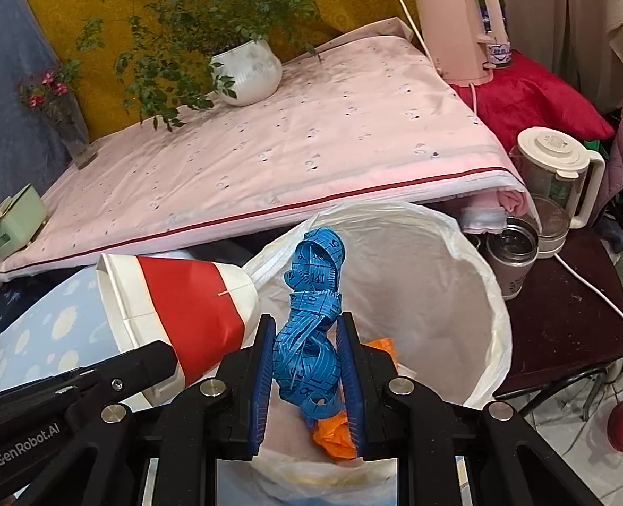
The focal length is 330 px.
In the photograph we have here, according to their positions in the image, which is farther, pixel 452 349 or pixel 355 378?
pixel 452 349

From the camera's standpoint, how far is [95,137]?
1.061 m

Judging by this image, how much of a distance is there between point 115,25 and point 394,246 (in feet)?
3.421

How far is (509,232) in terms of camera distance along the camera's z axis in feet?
1.484

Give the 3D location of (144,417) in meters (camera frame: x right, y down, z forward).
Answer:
(-0.043, 0.043, 0.070)

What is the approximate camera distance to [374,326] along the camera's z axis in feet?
1.377

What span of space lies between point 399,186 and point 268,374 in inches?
10.24

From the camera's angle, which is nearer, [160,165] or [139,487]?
[139,487]

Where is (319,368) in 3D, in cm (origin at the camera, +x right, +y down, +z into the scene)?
(0.3, 3.9, 10.8)

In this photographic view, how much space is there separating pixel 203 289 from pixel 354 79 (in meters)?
0.560

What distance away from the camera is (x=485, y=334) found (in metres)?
0.213

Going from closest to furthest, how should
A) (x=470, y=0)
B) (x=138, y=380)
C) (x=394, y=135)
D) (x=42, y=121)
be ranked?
1. (x=138, y=380)
2. (x=394, y=135)
3. (x=470, y=0)
4. (x=42, y=121)

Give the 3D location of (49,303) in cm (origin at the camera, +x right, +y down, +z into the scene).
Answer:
(-46.3, 9.3, 44.3)

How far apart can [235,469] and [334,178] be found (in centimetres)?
28.9

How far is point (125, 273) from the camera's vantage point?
15.2cm

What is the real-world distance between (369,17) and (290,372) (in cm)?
88.7

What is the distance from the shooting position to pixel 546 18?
0.556 meters

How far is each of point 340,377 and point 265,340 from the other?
0.101 feet

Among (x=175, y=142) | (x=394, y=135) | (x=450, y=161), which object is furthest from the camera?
(x=175, y=142)

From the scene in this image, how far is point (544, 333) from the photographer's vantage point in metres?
0.428

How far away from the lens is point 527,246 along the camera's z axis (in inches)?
16.86

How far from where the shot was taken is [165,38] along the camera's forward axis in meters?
0.573

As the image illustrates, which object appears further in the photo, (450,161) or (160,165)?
(160,165)
